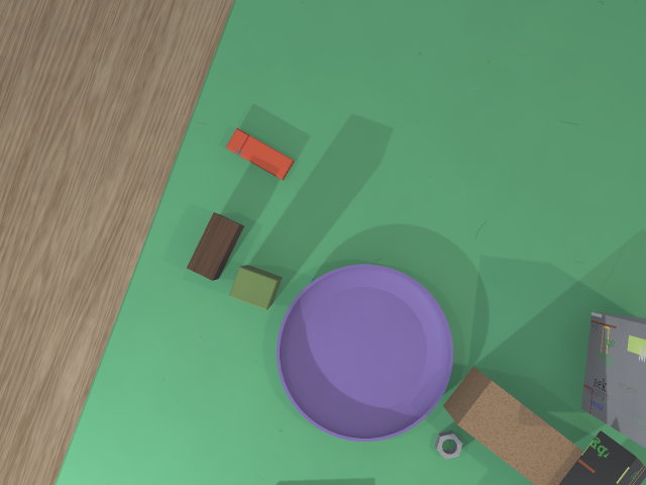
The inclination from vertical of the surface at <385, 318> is 90°.
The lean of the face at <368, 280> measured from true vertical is 67°.
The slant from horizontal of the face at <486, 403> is 0°.
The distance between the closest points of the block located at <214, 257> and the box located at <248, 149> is 0.050 meters.
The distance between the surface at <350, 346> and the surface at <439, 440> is 0.106 meters.
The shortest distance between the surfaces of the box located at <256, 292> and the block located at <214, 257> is 0.017 meters.
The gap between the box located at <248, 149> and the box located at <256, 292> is 0.077 meters.
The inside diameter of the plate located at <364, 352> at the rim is 0.140 meters.
